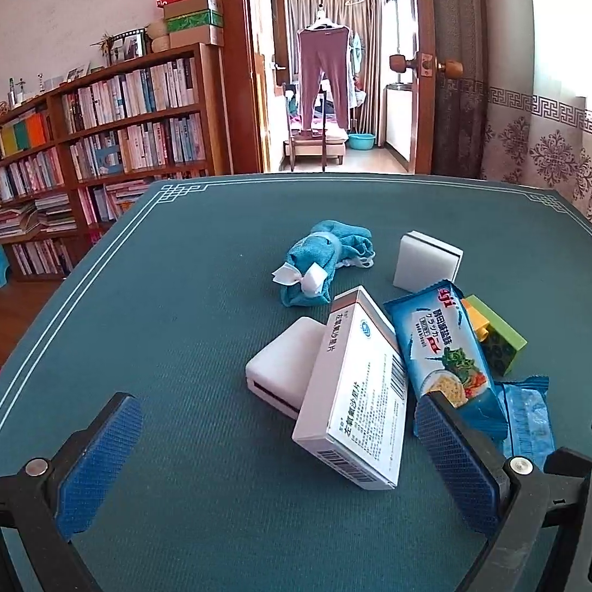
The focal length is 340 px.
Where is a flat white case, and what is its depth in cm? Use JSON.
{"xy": [284, 372], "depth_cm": 19.2}
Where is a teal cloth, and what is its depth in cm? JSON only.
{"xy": [322, 263], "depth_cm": 26.2}
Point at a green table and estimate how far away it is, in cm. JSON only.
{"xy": [181, 307], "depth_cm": 28.8}
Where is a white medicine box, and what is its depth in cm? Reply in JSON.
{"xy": [355, 394], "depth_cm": 14.9}
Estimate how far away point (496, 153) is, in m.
0.754
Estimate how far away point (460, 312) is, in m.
0.183
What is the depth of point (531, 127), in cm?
54.8
